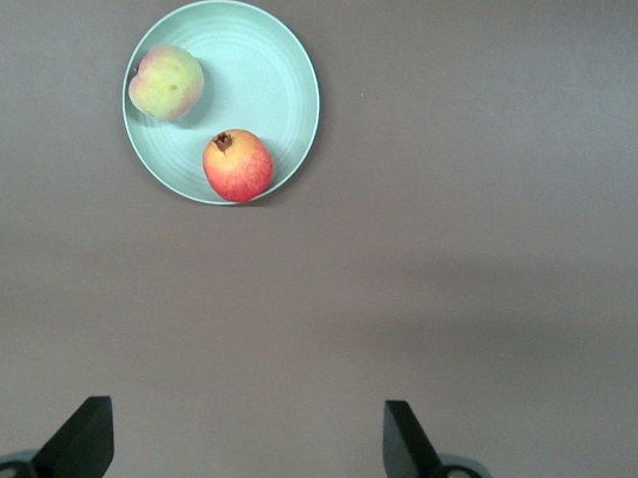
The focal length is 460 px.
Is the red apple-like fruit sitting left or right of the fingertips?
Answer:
Left.
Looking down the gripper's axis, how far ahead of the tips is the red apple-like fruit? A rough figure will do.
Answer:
0.34 metres.
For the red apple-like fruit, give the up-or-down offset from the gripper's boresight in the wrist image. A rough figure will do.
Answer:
Up: 0.10 metres.
